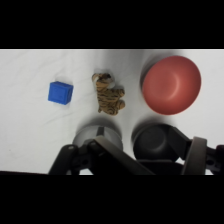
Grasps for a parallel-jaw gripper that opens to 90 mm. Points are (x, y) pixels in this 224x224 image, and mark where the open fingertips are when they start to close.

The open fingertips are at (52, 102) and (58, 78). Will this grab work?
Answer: Yes

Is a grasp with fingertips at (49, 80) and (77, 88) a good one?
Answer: Yes

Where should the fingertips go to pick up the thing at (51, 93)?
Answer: [[60, 105], [66, 79]]

